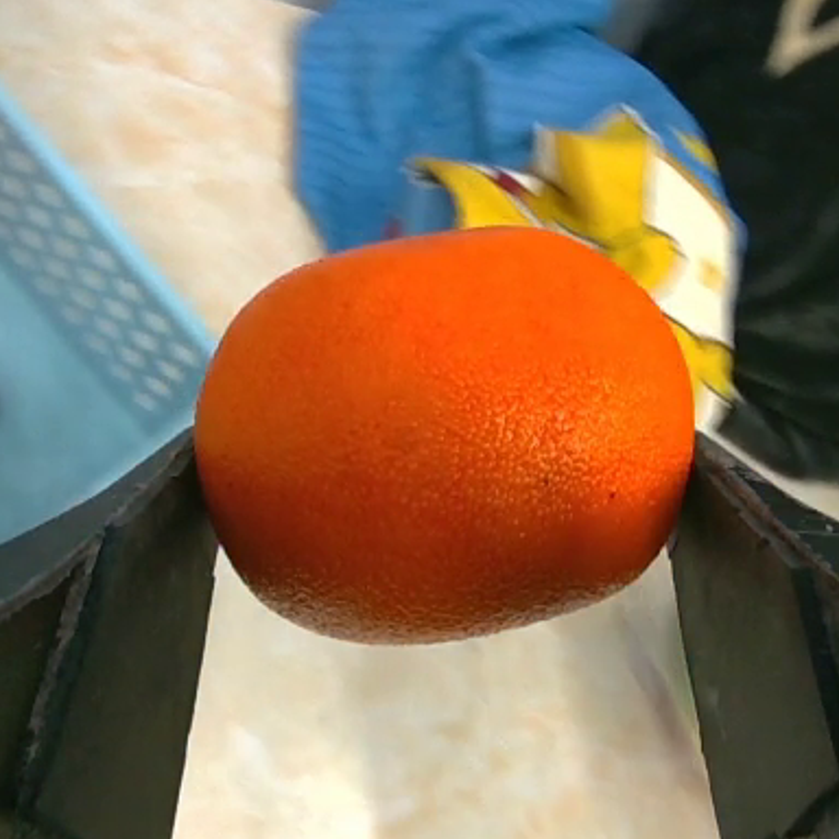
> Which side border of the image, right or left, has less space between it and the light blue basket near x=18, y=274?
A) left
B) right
A
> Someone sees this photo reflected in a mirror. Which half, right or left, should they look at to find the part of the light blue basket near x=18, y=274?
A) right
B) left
A
